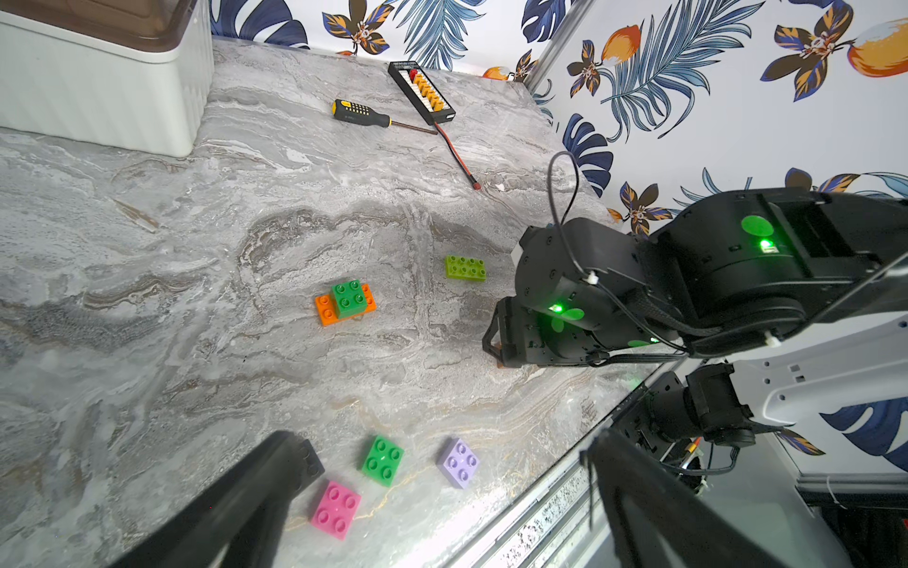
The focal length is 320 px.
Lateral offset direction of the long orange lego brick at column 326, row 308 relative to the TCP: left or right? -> Left
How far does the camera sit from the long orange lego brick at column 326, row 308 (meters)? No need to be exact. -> 0.36 m
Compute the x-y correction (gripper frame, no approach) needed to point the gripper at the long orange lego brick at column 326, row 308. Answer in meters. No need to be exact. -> 0.14 m left and 0.11 m down
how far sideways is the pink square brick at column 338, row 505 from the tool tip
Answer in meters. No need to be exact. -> 0.09 m left
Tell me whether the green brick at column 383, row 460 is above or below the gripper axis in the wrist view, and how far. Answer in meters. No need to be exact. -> 0.21 m down
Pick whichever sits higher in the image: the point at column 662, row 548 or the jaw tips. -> The jaw tips
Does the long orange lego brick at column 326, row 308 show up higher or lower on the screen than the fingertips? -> Higher
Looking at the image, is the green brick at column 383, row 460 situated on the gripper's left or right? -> Left
